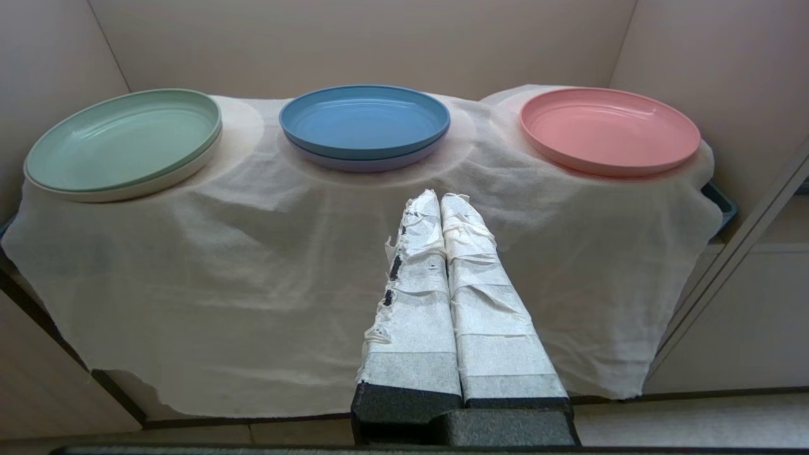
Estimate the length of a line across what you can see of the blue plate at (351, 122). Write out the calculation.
Real size ~ 19.3 cm
Edge pixels: (280, 122), (449, 122)
Size in pixels = 449 - 280 = 169 px
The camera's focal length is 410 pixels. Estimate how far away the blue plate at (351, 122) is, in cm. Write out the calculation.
Depth = focal length * real size / size in pixels = 410 * 19.3 / 169 = 46.8 cm
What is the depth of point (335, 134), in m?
0.47
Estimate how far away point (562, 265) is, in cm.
44.7
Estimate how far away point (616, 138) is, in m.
0.48
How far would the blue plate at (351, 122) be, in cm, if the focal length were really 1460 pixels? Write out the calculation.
Depth = focal length * real size / size in pixels = 1460 * 19.3 / 169 = 166.7 cm
